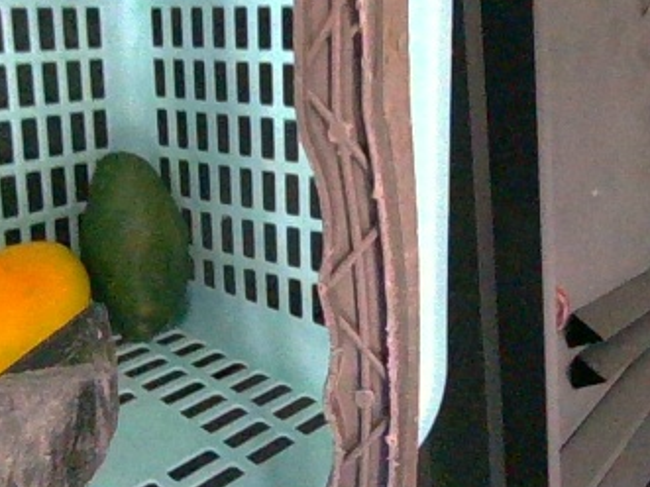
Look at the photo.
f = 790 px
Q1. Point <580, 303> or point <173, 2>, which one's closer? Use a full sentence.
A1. Between point <580, 303> and point <173, 2>, the nearer to the camera turns out to be point <173, 2>.

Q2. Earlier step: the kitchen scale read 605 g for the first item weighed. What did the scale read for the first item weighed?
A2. The scale read 605 g for the first item.

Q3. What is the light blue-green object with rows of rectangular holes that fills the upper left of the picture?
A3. It is a plastic basket or crate.

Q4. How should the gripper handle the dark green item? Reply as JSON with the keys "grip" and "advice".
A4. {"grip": "gentle", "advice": "Close slowly around its sides and avoid squeezing hard, so it does not bruise."}

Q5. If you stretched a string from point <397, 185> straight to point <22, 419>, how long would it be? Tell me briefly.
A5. The distance of point <397, 185> from point <22, 419> is about 2.7 in.

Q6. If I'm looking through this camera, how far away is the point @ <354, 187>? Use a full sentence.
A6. The camera sees the point @ <354, 187> at a depth of 5.1 in.

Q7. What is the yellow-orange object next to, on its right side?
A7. A dark green, oval fruit

